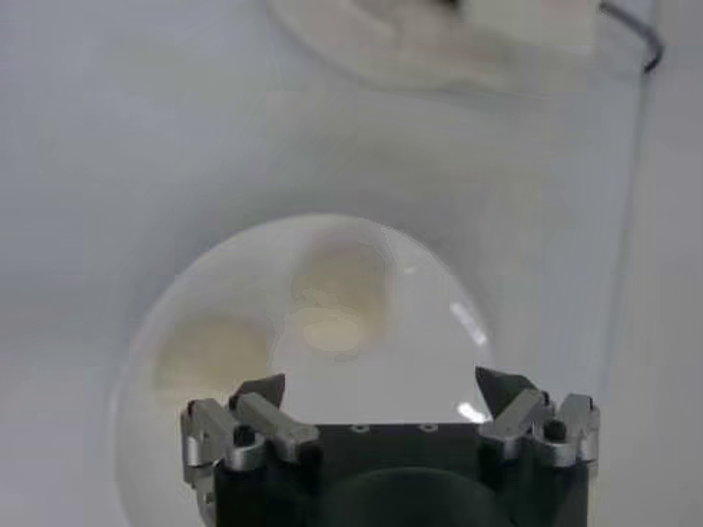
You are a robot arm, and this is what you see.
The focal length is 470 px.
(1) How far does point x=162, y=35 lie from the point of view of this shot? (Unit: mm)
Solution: approximately 358 mm
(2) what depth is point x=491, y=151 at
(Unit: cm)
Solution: approximately 45.2 cm
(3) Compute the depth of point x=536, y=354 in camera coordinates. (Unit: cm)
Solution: approximately 46.7 cm
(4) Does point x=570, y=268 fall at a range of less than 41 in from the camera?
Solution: yep
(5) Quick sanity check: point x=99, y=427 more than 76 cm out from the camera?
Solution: nope
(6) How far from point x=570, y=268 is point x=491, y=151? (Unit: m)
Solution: approximately 0.148 m
